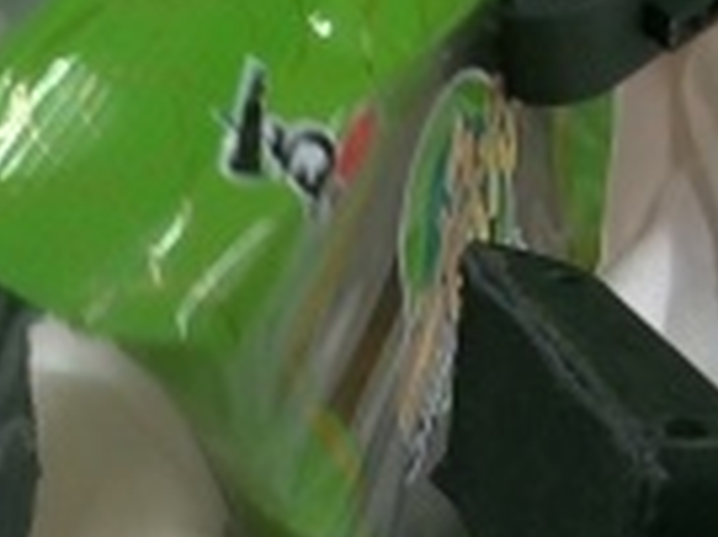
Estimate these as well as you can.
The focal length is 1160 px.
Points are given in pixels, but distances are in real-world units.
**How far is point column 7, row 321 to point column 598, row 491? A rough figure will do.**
Roughly 0.04 m.

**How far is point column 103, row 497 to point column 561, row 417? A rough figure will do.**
Roughly 0.08 m.

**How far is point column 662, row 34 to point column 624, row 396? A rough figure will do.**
Roughly 0.10 m.

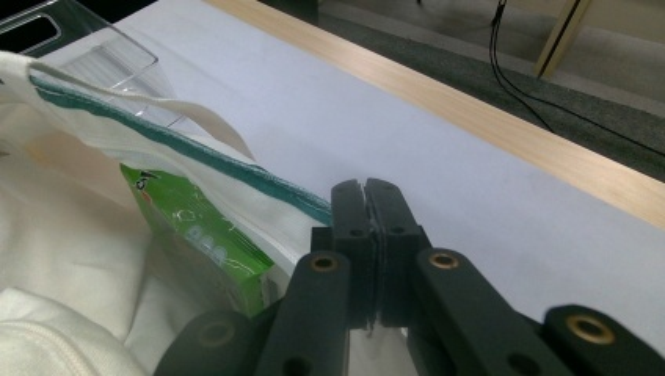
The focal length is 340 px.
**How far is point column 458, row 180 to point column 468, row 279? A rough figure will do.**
Roughly 0.28 m.

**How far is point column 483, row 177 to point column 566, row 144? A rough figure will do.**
Roughly 0.12 m.

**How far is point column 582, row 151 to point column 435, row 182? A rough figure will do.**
Roughly 0.17 m.

